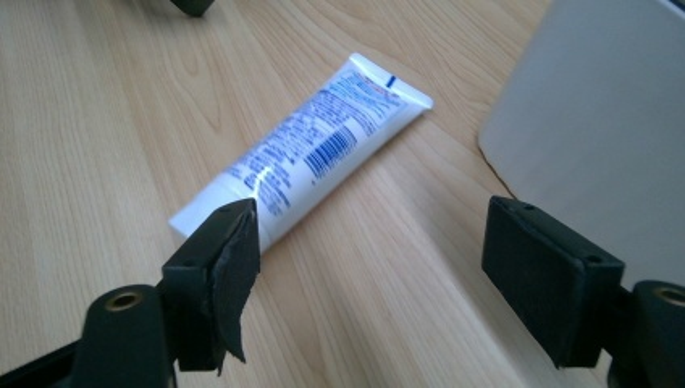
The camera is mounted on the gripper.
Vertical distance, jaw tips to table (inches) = 2.7
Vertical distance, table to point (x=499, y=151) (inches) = 0.6
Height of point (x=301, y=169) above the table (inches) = 1.3
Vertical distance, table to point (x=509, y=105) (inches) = 1.7
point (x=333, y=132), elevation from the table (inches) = 1.1
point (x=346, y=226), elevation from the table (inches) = 0.0
